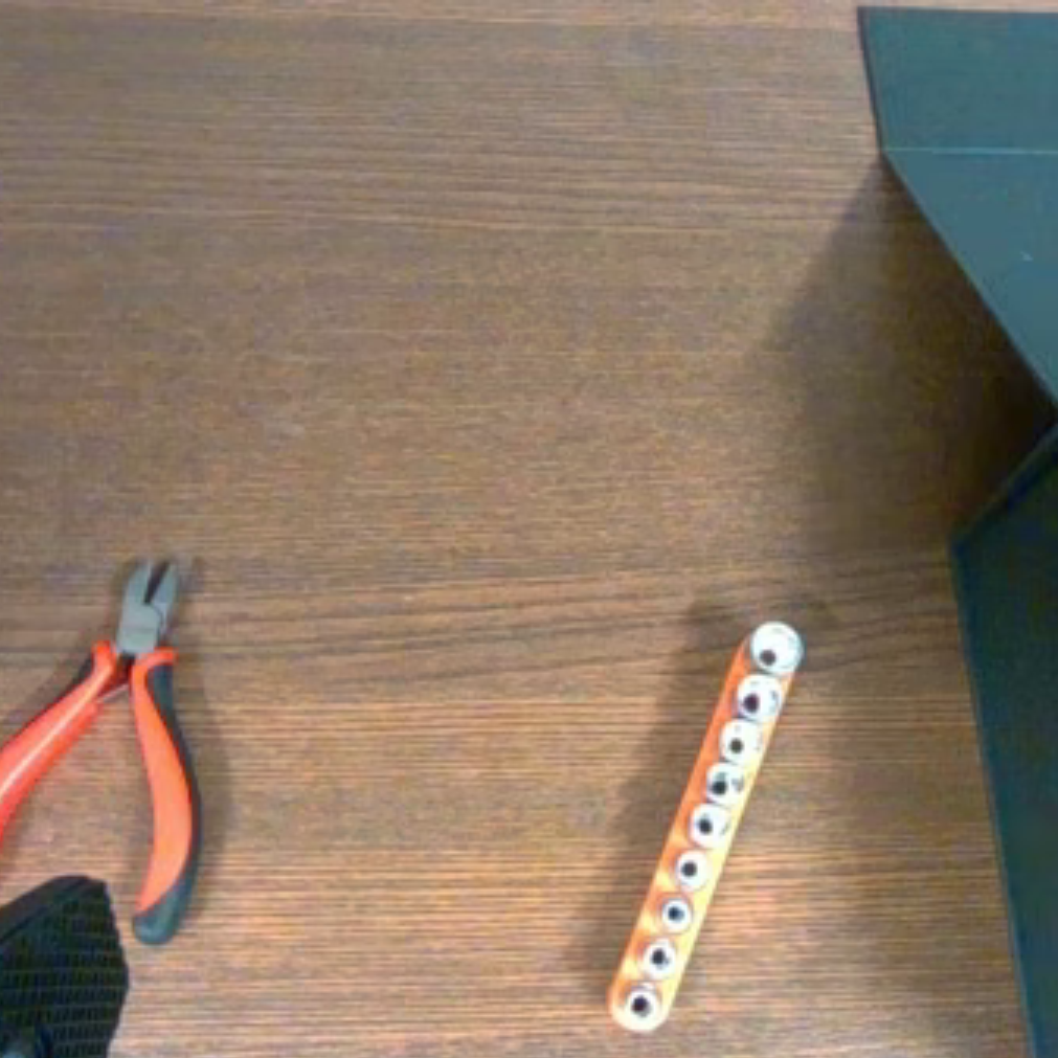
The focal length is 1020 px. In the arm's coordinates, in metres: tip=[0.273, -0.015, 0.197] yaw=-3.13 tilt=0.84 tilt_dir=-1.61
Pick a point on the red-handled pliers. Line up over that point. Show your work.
Red-handled pliers: pixel (127, 660)
Spot straight below the gripper: (562, 959)
Offset right in the picture ≈ -0.129 m
Offset up in the picture ≈ 0.081 m
Picture right, in the arm's axes = (cos(yaw), sin(yaw)) = (cos(-3.13), sin(-3.13)) = (-1.000, -0.012)
Picture up, in the arm's axes = (-sin(yaw), cos(yaw)) = (0.012, -1.000)
Move = offset right * picture right + offset up * picture up = -0.129 * (-1.000, -0.012) + 0.081 * (0.012, -1.000) = (0.130, -0.079) m
Target = tip + move = (0.273, -0.015) + (0.130, -0.079) = (0.403, -0.094) m
Distance to move = sqrt(0.130^2 + (-0.079)^2) = 0.152 m
Lined up before moving (within 0.02 m)? 0.152 >= 0.02, so no
